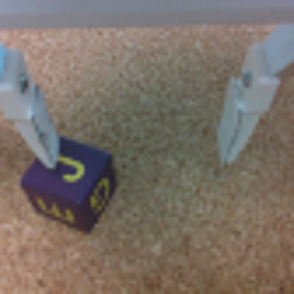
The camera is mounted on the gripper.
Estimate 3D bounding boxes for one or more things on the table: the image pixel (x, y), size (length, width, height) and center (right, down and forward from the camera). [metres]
- purple letter cube: [82, 183], [0.036, 0.034, 0.035], [-0.040, 0.022, 0.203] m

